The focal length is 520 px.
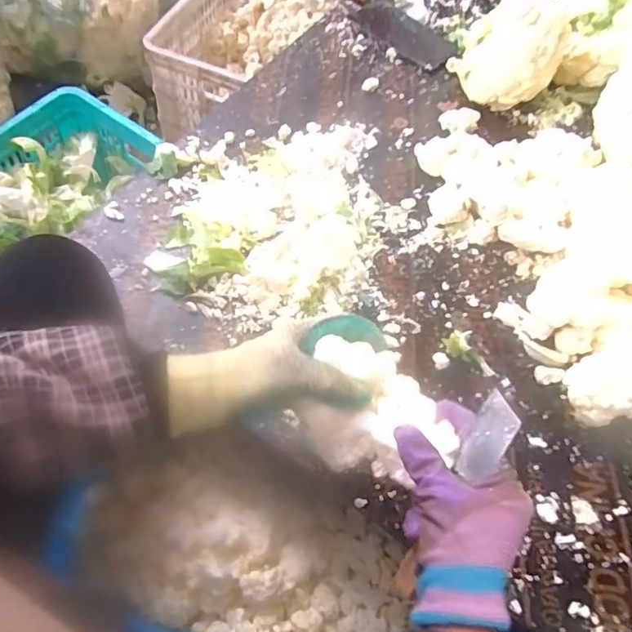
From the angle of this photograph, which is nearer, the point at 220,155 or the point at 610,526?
the point at 610,526

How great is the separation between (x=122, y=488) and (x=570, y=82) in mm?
871

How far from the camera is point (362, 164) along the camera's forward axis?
74.2 centimetres

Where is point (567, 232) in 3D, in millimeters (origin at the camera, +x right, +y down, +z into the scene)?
(294, -98, 691)

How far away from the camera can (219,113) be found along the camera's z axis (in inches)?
30.18

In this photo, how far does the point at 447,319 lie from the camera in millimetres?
629

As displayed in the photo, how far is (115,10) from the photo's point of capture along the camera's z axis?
112.3cm

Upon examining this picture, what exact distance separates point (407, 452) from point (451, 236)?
0.374m

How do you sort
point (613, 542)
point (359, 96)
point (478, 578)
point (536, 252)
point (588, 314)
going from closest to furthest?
point (478, 578) < point (613, 542) < point (588, 314) < point (536, 252) < point (359, 96)

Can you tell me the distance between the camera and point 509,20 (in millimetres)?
753

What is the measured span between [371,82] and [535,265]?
369mm

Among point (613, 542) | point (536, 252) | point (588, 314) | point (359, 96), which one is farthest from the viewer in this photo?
point (359, 96)

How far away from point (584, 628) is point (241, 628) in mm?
318

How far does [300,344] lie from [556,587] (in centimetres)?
32.5

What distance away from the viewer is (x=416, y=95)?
846mm

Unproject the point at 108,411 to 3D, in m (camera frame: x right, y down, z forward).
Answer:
(-0.149, 0.068, 0.346)

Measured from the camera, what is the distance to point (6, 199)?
2.495 ft

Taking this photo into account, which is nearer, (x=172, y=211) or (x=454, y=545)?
(x=454, y=545)

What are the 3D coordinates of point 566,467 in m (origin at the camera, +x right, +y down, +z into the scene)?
(0.242, 0.154, 0.558)

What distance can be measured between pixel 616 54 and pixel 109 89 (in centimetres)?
107.8

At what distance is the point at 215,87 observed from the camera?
1.038m

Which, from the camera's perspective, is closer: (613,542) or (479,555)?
(479,555)

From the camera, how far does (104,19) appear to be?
114.8 centimetres
